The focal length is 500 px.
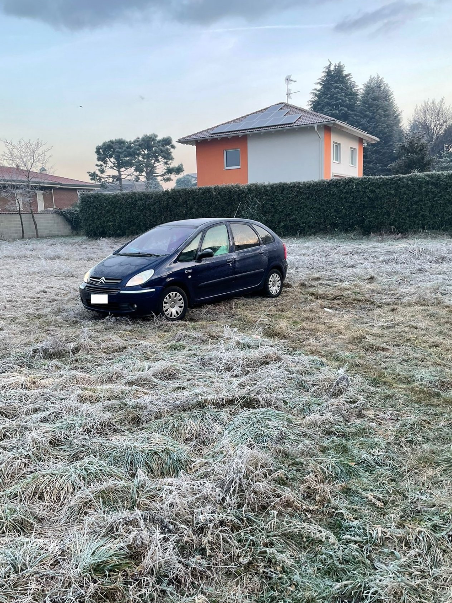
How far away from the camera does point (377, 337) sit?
20.3 feet

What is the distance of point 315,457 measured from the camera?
3.29 meters

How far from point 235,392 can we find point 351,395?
101cm

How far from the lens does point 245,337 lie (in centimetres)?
611

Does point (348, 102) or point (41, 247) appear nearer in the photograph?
point (41, 247)

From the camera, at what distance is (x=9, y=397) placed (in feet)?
14.1

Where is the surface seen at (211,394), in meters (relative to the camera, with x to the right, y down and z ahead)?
(-0.12, 0.81, 4.30)

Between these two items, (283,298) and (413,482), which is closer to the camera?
(413,482)

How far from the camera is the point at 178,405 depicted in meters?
4.10

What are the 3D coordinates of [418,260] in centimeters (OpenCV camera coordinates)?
(470, -99, 1229)

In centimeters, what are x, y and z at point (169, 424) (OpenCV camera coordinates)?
(-43, 94, 380)

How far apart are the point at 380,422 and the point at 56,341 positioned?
12.7 feet

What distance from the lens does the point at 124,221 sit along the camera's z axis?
23126mm

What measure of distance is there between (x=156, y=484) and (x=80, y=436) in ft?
2.95

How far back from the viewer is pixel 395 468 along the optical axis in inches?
126

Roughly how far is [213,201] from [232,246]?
43.9ft

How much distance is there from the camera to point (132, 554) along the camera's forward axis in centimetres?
245

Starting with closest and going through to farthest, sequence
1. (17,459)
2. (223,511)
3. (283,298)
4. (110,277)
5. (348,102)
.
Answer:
(223,511) < (17,459) < (110,277) < (283,298) < (348,102)

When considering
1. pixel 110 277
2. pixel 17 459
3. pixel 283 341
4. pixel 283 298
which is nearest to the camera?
pixel 17 459

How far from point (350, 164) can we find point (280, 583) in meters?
29.5

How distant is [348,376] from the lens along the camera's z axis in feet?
15.4

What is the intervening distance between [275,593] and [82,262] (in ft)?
45.9

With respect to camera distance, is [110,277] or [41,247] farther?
[41,247]
